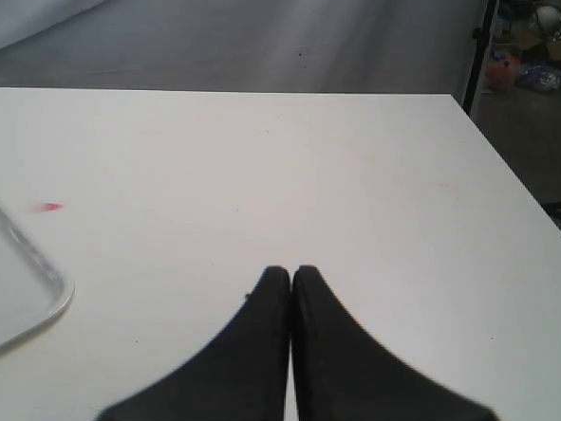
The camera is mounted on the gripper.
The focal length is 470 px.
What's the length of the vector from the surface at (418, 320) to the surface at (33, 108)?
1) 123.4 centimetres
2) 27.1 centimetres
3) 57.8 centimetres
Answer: 3
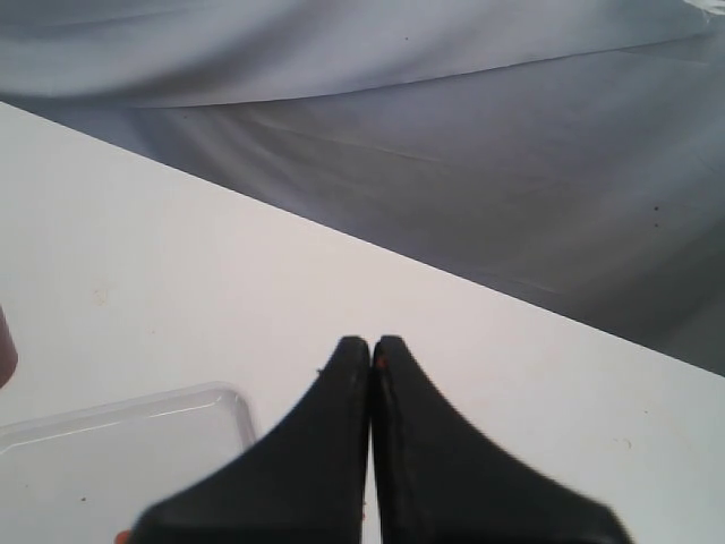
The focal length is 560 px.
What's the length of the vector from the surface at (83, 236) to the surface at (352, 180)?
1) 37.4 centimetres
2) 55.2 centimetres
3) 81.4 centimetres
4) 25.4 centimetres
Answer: 3
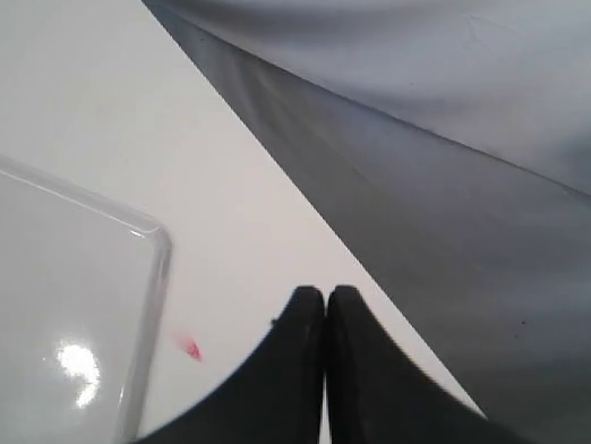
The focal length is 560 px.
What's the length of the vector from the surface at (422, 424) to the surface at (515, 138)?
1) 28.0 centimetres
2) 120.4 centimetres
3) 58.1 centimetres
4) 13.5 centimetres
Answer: 2
